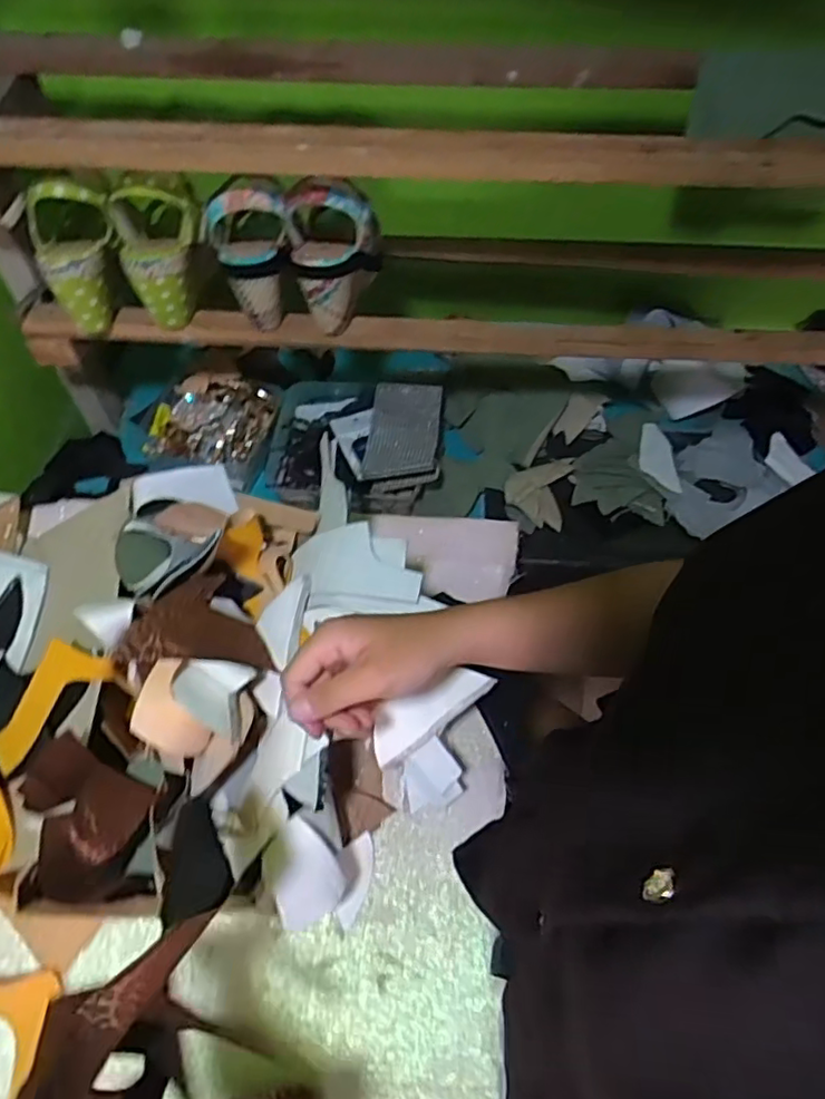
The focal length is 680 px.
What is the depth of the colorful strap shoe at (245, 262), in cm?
68.6
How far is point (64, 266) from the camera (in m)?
0.639
